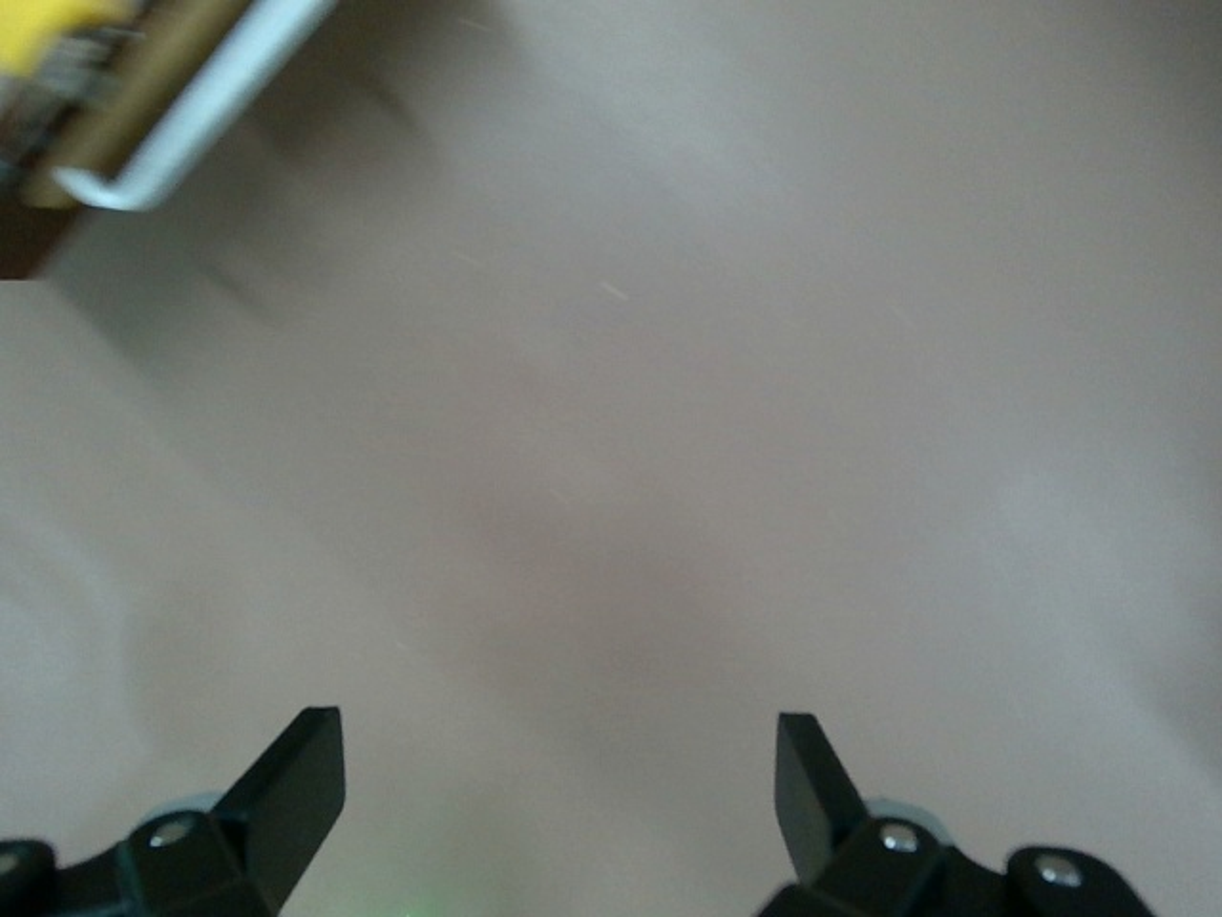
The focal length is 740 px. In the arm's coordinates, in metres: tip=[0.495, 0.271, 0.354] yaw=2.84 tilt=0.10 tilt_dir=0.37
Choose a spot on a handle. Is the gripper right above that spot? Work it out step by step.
Handle: at (193, 115)
Spot straight below the gripper: (636, 454)
Error right in the image ≈ -0.209 m
Error up in the image ≈ 0.194 m
Image right, in the arm's axes = (cos(yaw), sin(yaw)) = (cos(2.84), sin(2.84)) = (-0.955, 0.297)
Image up, in the arm's axes = (-sin(yaw), cos(yaw)) = (-0.297, -0.955)
Move = error right × image right + error up × image up = -0.209 × (-0.955, 0.297) + 0.194 × (-0.297, -0.955) = (0.142, -0.247) m
New position = tip + move = (0.495, 0.271) + (0.142, -0.247) = (0.637, 0.024) m
Distance to move = √(0.142² + (-0.247)²) = 0.285 m
Lined up (within 0.02 m)? 0.285 ≥ 0.02, so no
